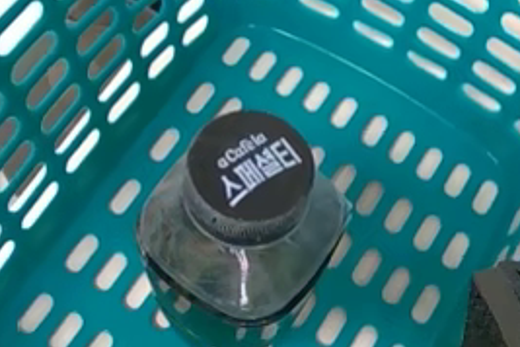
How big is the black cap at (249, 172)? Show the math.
True size ~ 4.1 cm
Opposite edges: (249, 112), (249, 244)
Size in pixels = 244 - 112 = 132 px
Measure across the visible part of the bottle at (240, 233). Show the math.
True size ~ 6.3 cm
Opposite edges: (166, 177), (312, 287)
Size in pixels = sqrt((312 - 166)**2 + (287 - 177)**2) = 183 px
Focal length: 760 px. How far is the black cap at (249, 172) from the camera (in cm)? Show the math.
Depth = focal length * true size / size in pixels = 760 * 4.1 / 132 = 23.6 cm
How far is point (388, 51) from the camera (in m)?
0.42
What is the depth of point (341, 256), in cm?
39.7
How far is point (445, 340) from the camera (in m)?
0.38
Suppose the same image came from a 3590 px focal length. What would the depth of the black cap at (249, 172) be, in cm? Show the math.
Depth = focal length * true size / size in pixels = 3590 * 4.1 / 132 = 111.5 cm
